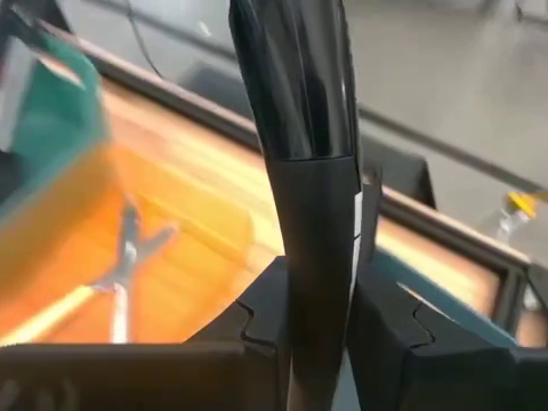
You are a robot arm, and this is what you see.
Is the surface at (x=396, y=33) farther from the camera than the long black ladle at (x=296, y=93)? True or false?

True

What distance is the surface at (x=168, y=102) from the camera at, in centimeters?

It's 51.7 cm away.

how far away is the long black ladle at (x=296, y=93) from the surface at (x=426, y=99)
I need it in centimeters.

Best guess: 202.1 cm.

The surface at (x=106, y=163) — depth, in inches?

Close to 16.2 in.

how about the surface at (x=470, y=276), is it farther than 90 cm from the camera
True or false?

False

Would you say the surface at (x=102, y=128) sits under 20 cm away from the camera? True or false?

False

